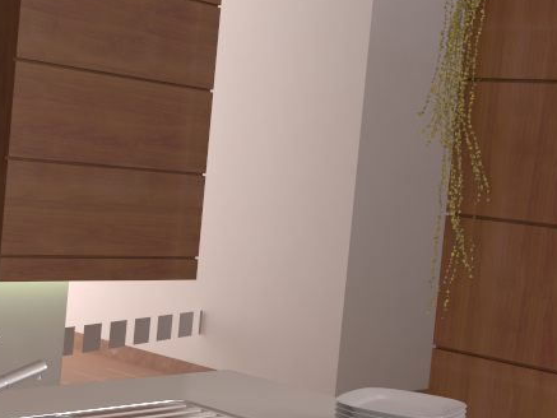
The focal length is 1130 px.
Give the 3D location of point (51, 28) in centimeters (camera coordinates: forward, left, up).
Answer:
(408, 79, 63)

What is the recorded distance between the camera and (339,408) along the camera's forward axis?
2.11 metres

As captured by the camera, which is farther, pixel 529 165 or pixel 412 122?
pixel 412 122

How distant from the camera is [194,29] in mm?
4532

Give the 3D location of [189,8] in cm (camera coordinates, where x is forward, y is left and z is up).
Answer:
(451, 34, 79)

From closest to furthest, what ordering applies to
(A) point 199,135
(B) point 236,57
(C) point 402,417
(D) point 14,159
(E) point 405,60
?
1. (C) point 402,417
2. (D) point 14,159
3. (A) point 199,135
4. (E) point 405,60
5. (B) point 236,57

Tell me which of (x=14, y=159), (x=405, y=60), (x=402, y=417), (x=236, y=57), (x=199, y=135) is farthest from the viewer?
(x=236, y=57)

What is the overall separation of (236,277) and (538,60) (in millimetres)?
3559

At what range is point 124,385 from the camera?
2417 millimetres

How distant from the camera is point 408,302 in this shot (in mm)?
6276

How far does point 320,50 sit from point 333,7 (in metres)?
0.24

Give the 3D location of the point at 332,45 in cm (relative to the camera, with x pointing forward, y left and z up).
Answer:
(602, -29, 87)

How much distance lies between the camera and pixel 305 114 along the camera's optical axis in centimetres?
613

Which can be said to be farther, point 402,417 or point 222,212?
point 222,212

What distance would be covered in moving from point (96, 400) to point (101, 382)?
18cm

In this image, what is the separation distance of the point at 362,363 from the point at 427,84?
5.16 ft

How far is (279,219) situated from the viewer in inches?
246

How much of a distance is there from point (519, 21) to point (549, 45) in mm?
130

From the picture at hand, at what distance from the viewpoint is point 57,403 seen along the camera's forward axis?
2.20m

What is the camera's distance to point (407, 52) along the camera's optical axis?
6063 millimetres

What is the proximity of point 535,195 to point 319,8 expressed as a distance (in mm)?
3189

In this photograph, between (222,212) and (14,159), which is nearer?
(14,159)

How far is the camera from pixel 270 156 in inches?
248
